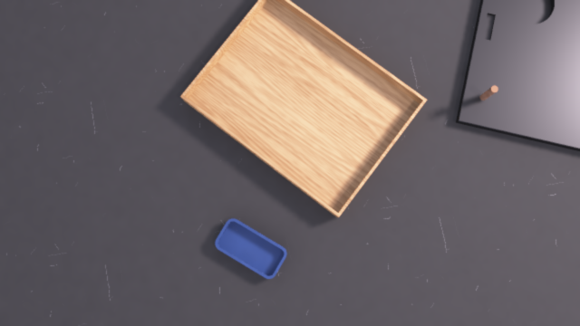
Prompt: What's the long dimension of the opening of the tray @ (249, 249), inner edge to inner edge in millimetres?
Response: 64mm

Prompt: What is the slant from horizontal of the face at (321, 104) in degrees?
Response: 0°

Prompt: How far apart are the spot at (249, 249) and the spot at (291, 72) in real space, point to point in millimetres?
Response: 190mm

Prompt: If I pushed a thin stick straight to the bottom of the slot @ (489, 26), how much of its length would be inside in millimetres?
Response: 4mm

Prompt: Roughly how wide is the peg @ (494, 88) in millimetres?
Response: 7mm

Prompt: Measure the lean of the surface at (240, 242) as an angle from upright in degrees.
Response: 90°

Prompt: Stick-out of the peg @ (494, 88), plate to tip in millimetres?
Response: 32mm

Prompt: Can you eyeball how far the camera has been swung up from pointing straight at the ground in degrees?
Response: 8°

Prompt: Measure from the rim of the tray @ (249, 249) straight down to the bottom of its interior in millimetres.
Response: 8mm

